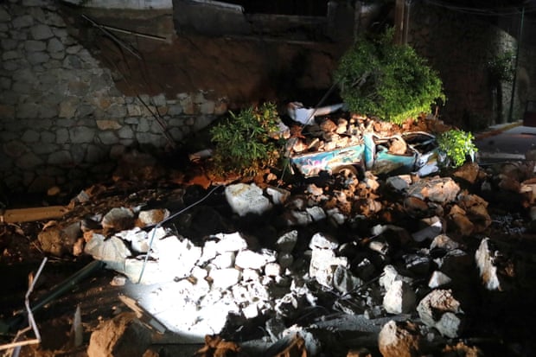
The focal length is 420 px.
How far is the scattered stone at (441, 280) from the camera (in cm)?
423.0
